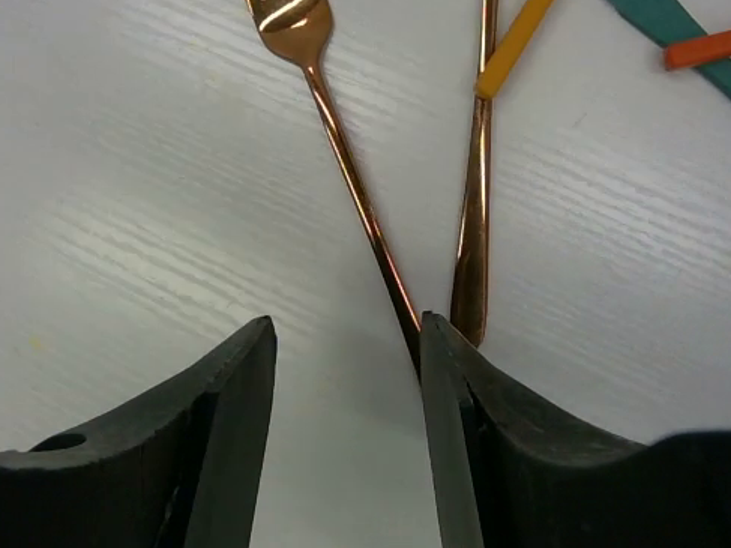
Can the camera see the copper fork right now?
yes
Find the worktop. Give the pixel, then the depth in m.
(x=65, y=188), 0.19 m
